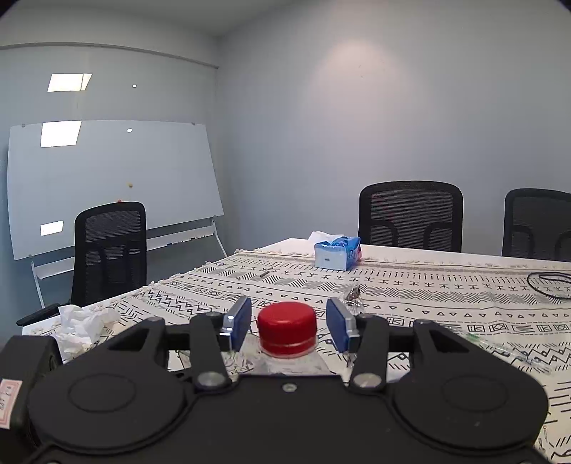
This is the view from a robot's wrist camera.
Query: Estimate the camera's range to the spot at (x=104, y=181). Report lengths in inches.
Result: 59.2 inches
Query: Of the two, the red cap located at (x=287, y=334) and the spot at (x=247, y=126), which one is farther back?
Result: the spot at (x=247, y=126)
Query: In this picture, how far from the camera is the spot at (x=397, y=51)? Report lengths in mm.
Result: 1392 millimeters
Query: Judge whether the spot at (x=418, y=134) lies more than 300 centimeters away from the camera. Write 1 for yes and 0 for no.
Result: 0
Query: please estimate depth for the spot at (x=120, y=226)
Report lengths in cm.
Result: 93.1 centimeters
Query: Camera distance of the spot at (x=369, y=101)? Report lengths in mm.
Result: 1595 millimeters
